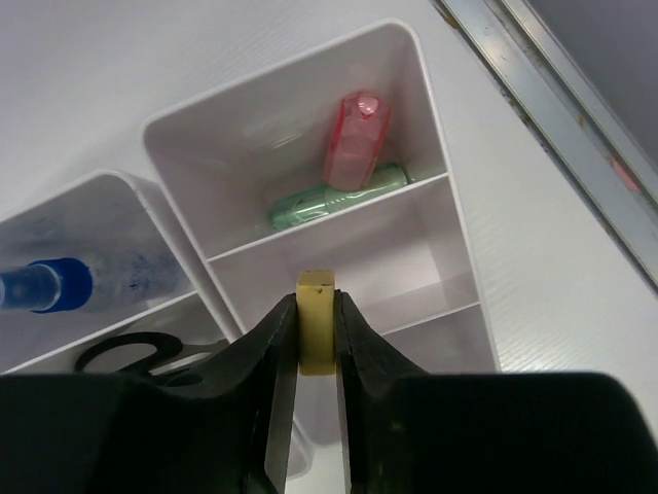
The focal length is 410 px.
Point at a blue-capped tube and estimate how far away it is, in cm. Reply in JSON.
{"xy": [46, 286], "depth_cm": 15.7}
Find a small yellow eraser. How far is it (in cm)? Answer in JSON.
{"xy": [317, 292], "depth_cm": 13.3}
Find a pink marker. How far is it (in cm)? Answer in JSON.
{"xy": [356, 139], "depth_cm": 17.5}
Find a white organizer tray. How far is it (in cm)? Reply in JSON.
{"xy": [411, 113], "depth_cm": 15.4}
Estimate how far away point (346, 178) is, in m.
0.218
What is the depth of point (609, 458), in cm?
3.0
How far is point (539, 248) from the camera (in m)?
0.245
